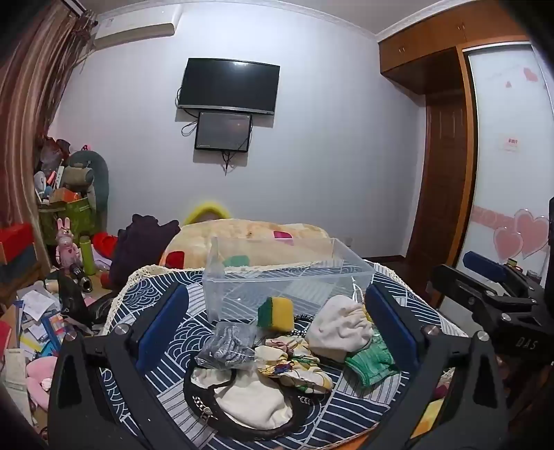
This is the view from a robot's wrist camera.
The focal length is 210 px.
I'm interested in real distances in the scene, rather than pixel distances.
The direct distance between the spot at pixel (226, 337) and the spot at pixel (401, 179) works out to 7.7 ft.
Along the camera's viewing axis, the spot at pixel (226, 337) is 0.7 ft out.
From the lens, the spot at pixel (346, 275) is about 1.0 ft away.
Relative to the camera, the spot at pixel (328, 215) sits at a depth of 6.2 ft.
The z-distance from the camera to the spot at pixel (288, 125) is 5.2 ft.
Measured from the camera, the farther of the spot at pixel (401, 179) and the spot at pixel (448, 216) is the spot at pixel (401, 179).
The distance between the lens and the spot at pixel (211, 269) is 1.0 ft.
